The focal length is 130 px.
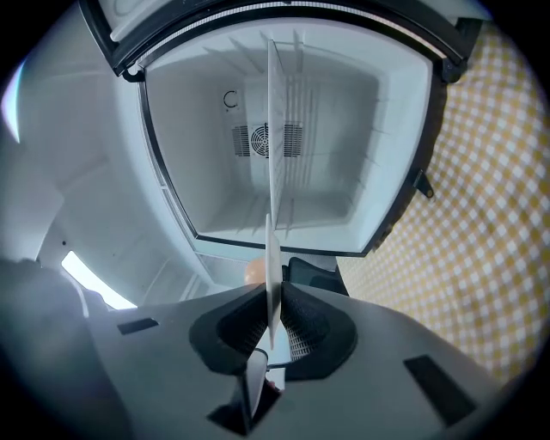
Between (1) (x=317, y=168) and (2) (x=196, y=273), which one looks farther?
(2) (x=196, y=273)

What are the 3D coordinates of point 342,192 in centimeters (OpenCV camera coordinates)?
(21.3, -8.4, 38.1)

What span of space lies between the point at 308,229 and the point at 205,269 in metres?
2.468

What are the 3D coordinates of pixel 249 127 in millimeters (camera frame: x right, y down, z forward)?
(-71, -253, 311)

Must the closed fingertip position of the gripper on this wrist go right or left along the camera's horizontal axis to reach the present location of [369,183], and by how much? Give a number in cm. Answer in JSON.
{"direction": "right", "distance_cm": 21.4}

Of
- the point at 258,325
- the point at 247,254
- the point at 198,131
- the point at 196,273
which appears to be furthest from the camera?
the point at 196,273

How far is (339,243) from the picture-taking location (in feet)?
0.934

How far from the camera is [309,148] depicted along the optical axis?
1.077 feet

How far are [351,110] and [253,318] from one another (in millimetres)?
430

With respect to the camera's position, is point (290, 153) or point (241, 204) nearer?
point (290, 153)

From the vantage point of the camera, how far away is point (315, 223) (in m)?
0.330

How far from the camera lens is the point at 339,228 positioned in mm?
318

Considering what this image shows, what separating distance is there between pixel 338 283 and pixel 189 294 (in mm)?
2706

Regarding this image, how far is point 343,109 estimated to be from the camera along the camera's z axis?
0.245 meters

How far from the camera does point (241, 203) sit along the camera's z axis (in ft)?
1.311

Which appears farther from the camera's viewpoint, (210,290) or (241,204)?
(210,290)

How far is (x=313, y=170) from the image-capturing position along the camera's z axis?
36.7 cm

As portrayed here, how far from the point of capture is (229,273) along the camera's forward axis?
2105mm

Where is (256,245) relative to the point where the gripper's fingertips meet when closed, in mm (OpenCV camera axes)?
(-38, 9, 196)

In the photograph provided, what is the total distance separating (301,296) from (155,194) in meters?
1.924

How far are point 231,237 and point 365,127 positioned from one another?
0.423 meters

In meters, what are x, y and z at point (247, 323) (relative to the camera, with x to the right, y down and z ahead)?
(-0.017, 0.065, 0.068)

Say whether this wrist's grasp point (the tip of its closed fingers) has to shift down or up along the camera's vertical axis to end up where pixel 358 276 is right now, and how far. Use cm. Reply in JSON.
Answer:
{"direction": "down", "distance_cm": 11.6}

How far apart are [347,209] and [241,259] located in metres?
1.664

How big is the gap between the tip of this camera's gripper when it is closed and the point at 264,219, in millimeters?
243

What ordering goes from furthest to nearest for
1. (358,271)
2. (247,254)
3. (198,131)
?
(247,254) → (358,271) → (198,131)

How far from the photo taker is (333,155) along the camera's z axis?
32.8 cm
